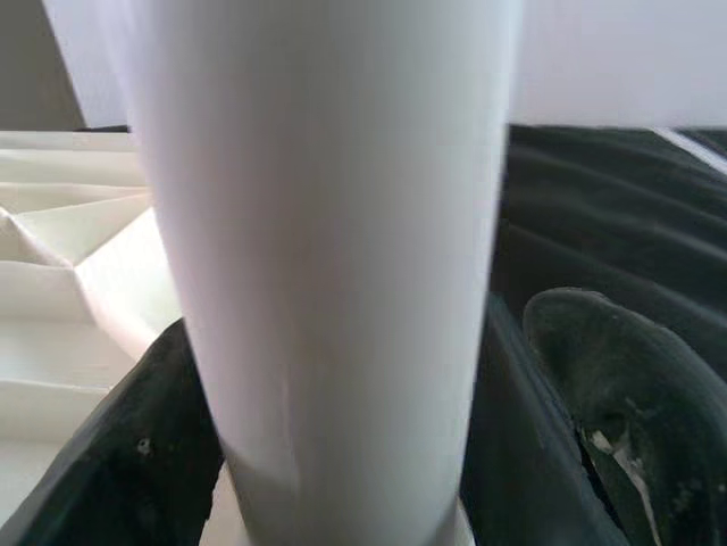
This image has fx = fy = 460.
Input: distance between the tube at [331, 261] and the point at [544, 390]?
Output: 3.3 cm.
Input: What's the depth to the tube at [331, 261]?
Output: 5.5 cm.
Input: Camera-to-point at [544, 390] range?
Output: 6.0 cm.
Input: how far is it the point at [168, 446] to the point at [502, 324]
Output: 5.0 cm.
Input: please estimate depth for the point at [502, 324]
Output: 7.0 cm.
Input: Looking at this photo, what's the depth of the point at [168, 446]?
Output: 6.1 cm.
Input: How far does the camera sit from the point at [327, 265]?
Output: 5.5 cm.
